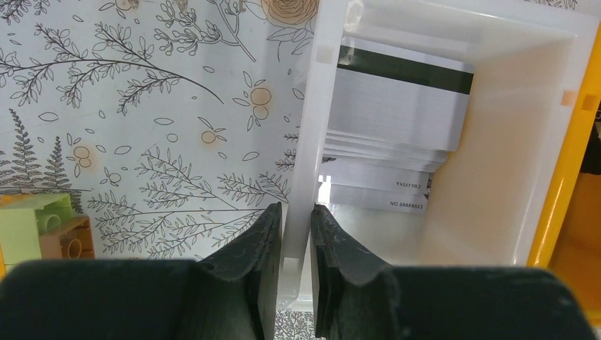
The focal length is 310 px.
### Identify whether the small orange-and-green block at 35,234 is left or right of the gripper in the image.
left

